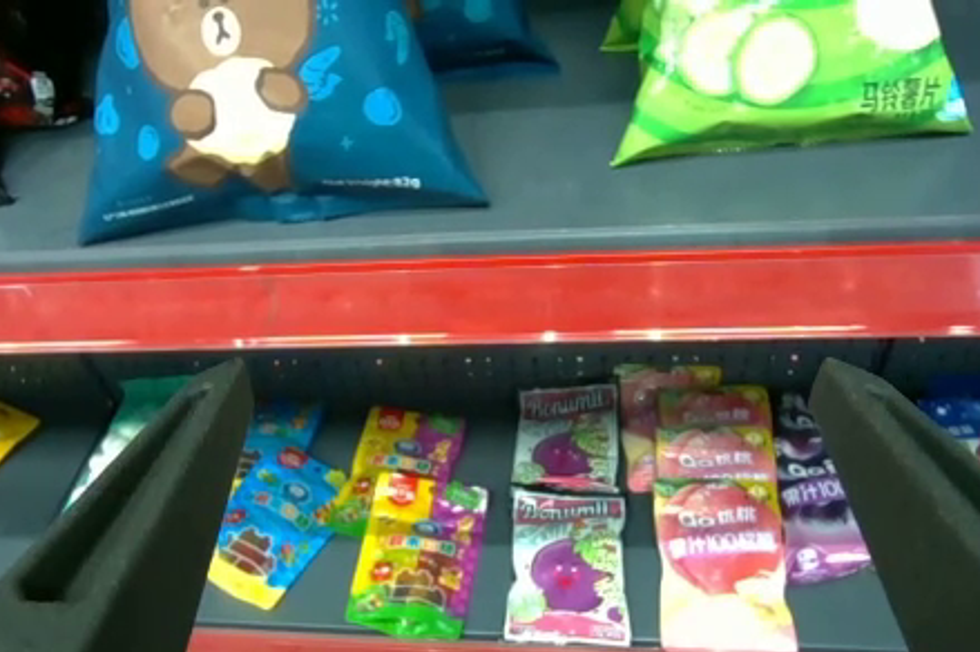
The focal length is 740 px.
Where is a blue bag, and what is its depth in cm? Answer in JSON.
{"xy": [271, 121], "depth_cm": 32.7}
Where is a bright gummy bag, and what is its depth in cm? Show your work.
Pixel: (773, 70)
Edges: (643, 82), (945, 55)
Size in the image = √((945 - 643)² + (82 - 55)²) = 303 px
Real size ≈ 13.6 cm
Distance = focal length · real size / size in the image = 740 · 13.6 / 303 = 33.2 cm
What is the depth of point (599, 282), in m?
0.33
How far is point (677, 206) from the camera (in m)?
0.34
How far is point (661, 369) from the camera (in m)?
0.80
